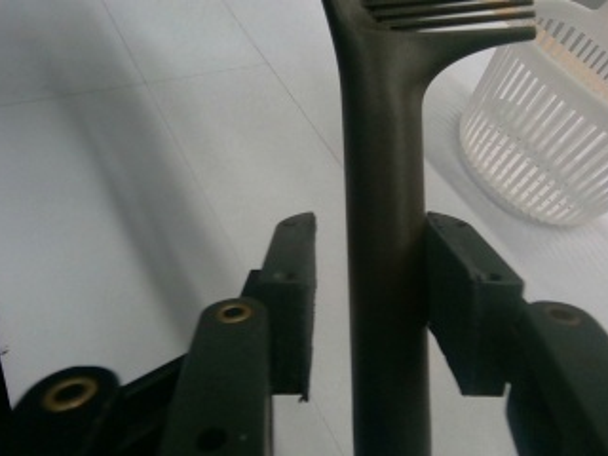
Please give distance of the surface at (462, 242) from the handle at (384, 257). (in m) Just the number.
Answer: 0.017
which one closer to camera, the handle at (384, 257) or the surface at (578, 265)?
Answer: handle at (384, 257)
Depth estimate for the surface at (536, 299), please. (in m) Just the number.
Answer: 0.247
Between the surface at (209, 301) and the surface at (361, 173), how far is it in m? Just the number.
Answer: 0.140
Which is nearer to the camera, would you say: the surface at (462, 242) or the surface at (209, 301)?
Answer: surface at (462, 242)
